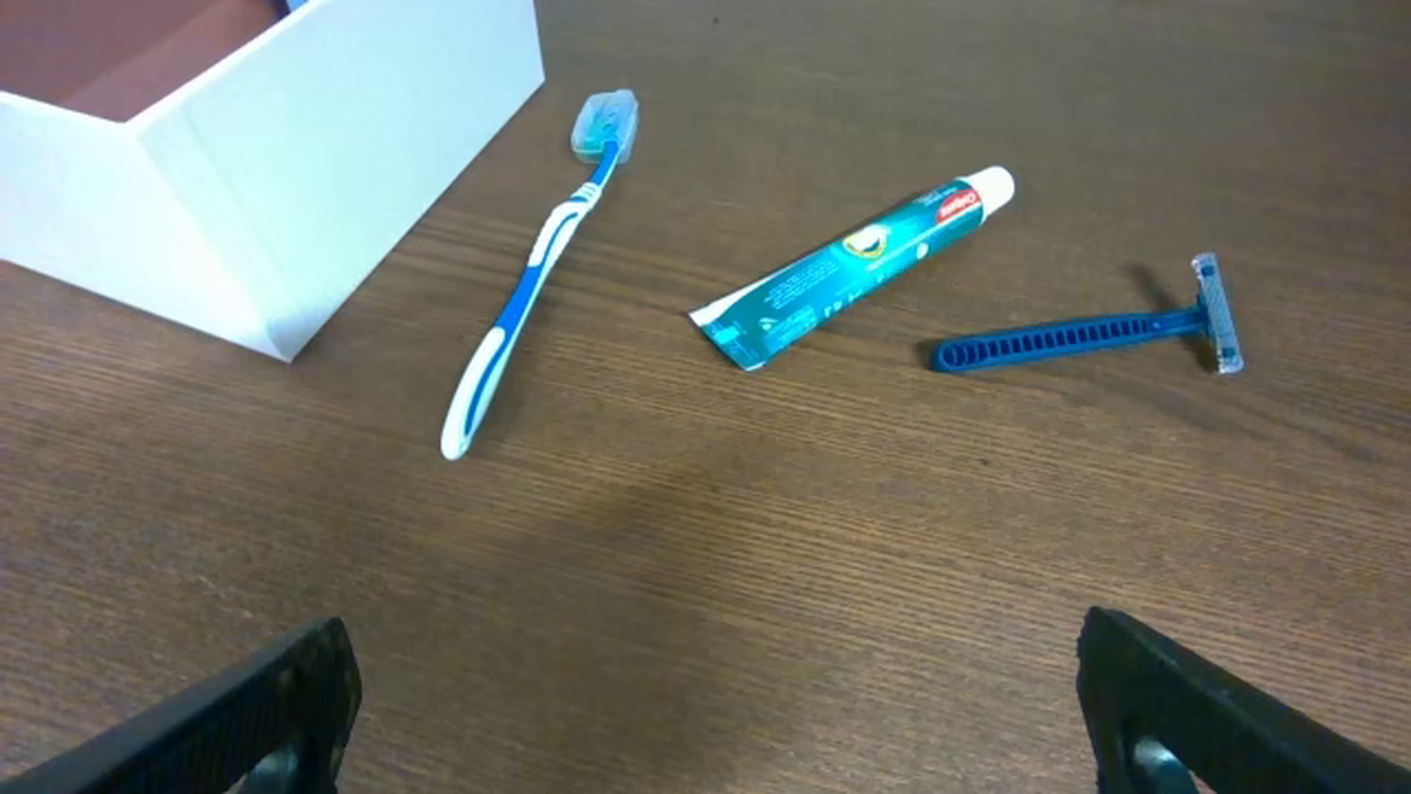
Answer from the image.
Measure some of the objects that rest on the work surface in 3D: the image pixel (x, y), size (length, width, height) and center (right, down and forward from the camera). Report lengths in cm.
1. teal toothpaste tube: [752, 325]; [14.0, 2.9, 2.1]; [6.3, -5.1, 27.1] cm
2. blue razor: [1211, 316]; [10.8, 3.6, 1.6]; [13.7, -1.7, 25.4] cm

